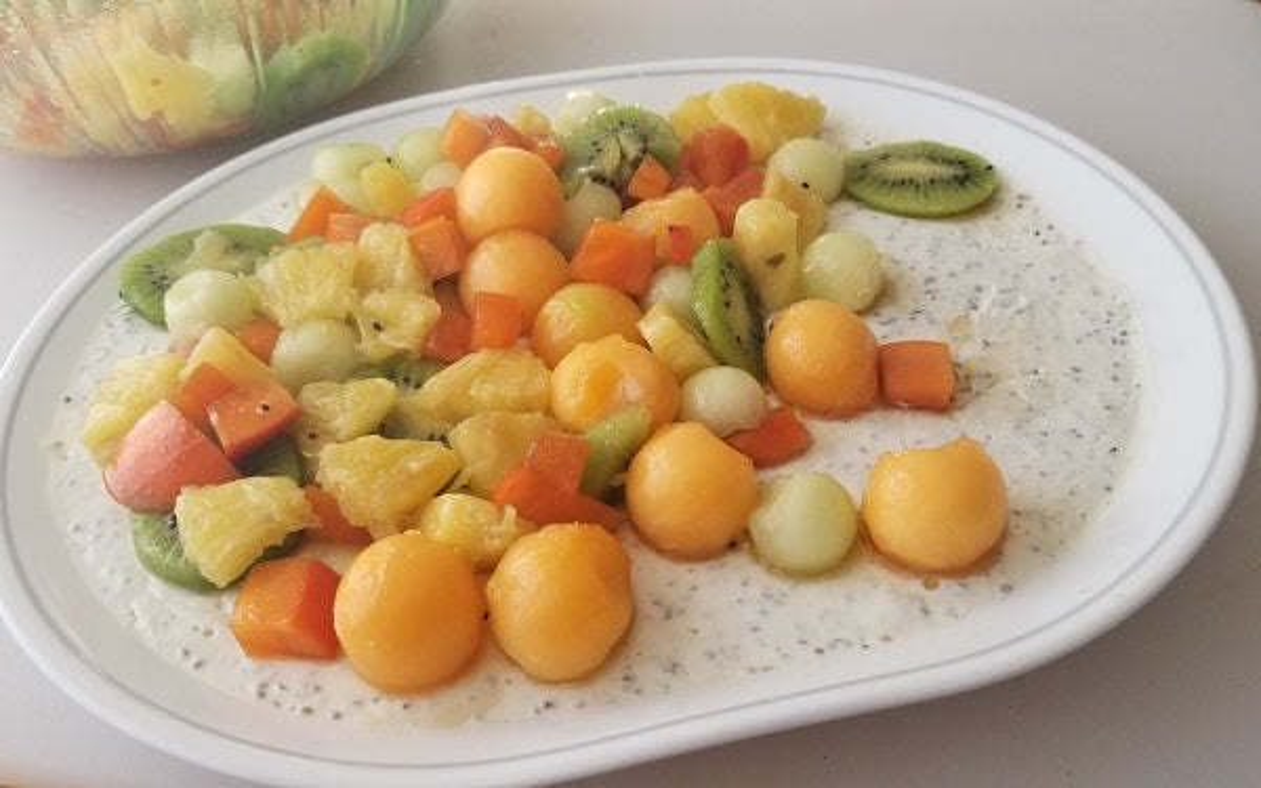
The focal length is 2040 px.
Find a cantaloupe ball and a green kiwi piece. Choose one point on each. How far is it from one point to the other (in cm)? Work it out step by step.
Cantaloupe ball: pixel (562, 599), depth ≈ 38.0 cm
Green kiwi piece: pixel (181, 261), depth ≈ 48.0 cm
Gap across the image ≈ 11.6 cm
Depth gap = 48.0 − 38.0 = 10.0 cm
Straight-line distance = √(gap across the image² + depth gap²) = √(11.6² + 10.0²) = 15.3 cm
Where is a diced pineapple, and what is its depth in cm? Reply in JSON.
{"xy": [385, 480], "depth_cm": 41.0}
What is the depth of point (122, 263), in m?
0.484
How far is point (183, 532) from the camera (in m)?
0.403
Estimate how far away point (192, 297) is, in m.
0.455
